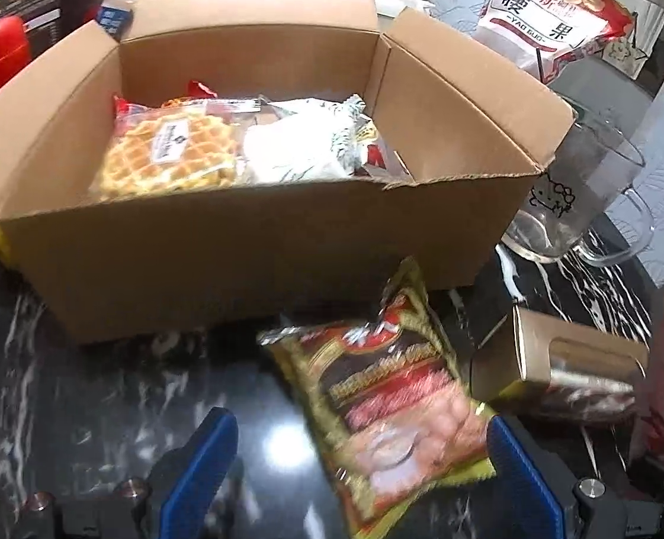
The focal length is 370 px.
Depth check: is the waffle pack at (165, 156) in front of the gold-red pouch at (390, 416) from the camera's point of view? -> no
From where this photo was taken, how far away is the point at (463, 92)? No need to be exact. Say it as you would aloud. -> twenty centimetres
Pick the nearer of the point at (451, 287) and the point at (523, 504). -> the point at (523, 504)
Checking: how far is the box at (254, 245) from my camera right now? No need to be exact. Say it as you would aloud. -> thirteen centimetres
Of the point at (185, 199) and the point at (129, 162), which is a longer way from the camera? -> the point at (129, 162)
